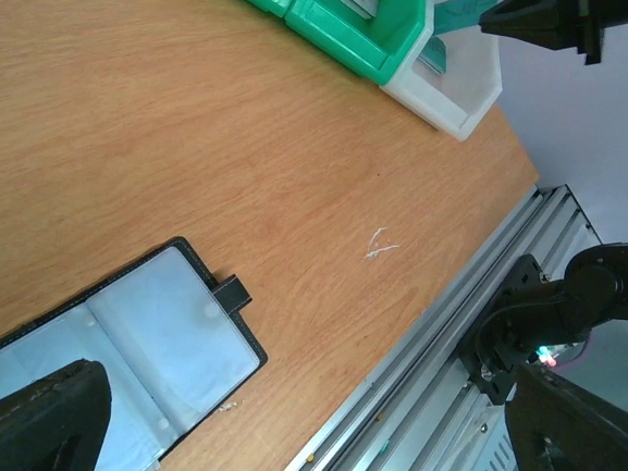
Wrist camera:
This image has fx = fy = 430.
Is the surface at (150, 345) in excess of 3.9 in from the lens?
Yes
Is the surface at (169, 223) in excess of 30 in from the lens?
No
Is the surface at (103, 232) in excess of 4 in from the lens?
Yes
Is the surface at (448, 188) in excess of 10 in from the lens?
Yes
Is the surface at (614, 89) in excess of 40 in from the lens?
No
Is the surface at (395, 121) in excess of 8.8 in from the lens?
Yes
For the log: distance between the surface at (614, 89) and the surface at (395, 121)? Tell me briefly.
Taking depth into account, the surface at (614, 89) and the surface at (395, 121) are 13.0 in apart.
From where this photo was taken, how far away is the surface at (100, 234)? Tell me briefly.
In camera coordinates, the surface at (100, 234) has a depth of 10.2 in.
